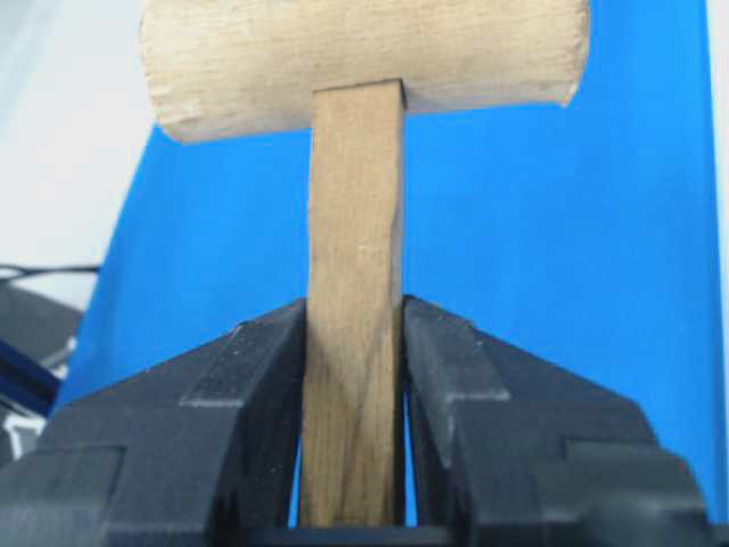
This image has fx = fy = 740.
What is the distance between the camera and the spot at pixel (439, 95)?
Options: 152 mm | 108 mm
152 mm
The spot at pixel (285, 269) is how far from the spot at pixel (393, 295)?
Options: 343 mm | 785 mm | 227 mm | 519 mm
227 mm
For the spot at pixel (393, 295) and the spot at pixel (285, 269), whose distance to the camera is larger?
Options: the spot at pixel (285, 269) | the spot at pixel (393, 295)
the spot at pixel (285, 269)
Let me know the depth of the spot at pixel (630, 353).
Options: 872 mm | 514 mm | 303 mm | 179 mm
303 mm
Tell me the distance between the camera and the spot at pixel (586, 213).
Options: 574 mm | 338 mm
338 mm
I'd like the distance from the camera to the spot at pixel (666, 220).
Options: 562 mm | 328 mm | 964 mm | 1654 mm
328 mm
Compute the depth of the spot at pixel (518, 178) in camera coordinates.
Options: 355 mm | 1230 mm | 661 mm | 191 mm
355 mm
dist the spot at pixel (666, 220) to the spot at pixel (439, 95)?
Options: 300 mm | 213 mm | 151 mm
213 mm
